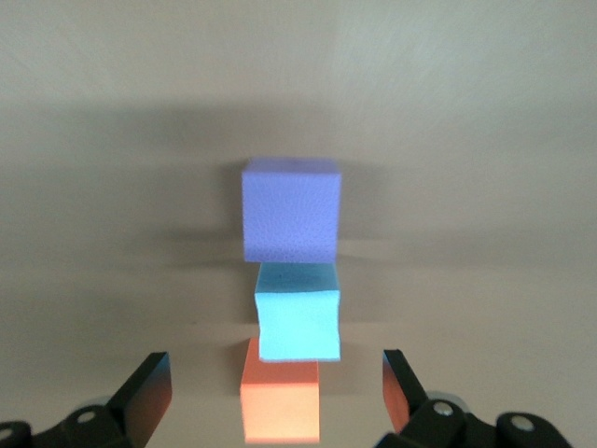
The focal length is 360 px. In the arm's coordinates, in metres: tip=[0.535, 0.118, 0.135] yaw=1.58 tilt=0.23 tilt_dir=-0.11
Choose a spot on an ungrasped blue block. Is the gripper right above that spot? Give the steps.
Ungrasped blue block: pixel (297, 294)
Going straight down, the gripper lands at: (283, 304)
Error right in the picture ≈ 0.008 m
Error up in the picture ≈ 0.007 m
Picture right, in the arm's axes = (cos(yaw), sin(yaw)) = (cos(1.58), sin(1.58)) = (-0.009, 1.000)
Picture up, in the arm's axes = (-sin(yaw), cos(yaw)) = (-1.000, -0.009)
Move = error right · picture right + error up · picture up = 0.008 · (-0.009, 1.000) + 0.007 · (-1.000, -0.009) = (-0.007, 0.008) m
New position = tip + move = (0.535, 0.118) + (-0.007, 0.008) = (0.528, 0.126) m
Distance to move = √((-0.007)² + 0.008²) = 0.011 m
Lined up (within 0.02 m)? 0.011 < 0.02, so yes
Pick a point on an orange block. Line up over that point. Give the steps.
Orange block: pixel (278, 391)
Going straight down, the gripper lands at: (283, 304)
Error right in the picture ≈ -0.008 m
Error up in the picture ≈ -0.101 m
Picture right, in the arm's axes = (cos(yaw), sin(yaw)) = (cos(1.58), sin(1.58)) = (-0.009, 1.000)
Picture up, in the arm's axes = (-sin(yaw), cos(yaw)) = (-1.000, -0.009)
Move = error right · picture right + error up · picture up = -0.008 · (-0.009, 1.000) + (-0.101) · (-1.000, -0.009) = (0.101, -0.007) m
New position = tip + move = (0.535, 0.118) + (0.101, -0.007) = (0.636, 0.111) m
Distance to move = √(0.101² + (-0.007)²) = 0.101 m
Lined up already (within 0.02 m)? 0.101 ≥ 0.02, so no
